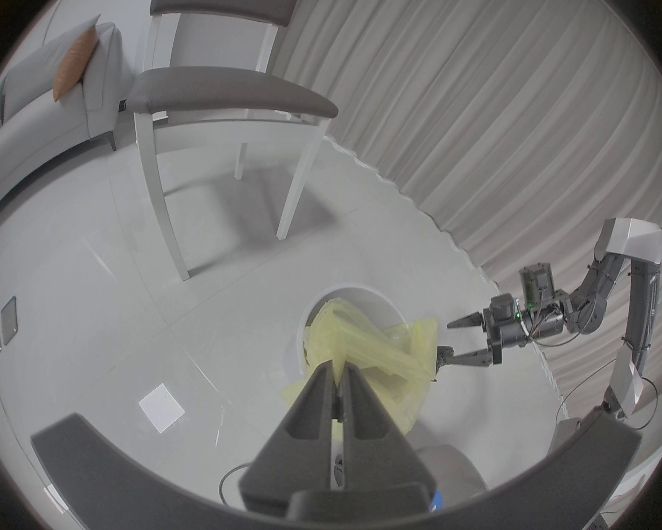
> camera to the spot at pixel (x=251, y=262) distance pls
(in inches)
22.0in from the camera.
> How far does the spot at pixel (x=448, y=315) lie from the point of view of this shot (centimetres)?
It's roughly 79.9cm from the lens.
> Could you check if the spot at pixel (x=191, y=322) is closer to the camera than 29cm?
no
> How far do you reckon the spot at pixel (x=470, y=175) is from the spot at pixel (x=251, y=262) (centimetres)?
The distance is about 135.2cm.
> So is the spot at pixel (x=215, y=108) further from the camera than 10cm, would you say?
yes
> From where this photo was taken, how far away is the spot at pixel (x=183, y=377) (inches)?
Depth: 12.7in.
